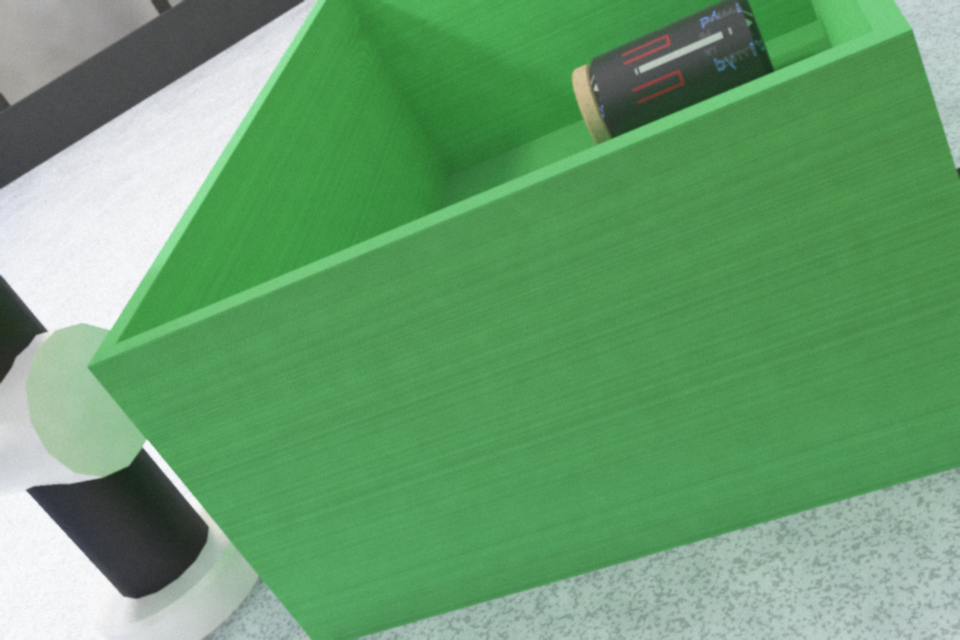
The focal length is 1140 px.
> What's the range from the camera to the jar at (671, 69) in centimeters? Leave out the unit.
91.0
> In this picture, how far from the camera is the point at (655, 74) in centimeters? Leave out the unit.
91.4
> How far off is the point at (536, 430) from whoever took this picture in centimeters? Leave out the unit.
55.6
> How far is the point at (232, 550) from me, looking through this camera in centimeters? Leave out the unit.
72.7
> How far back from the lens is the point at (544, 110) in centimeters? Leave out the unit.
109.3
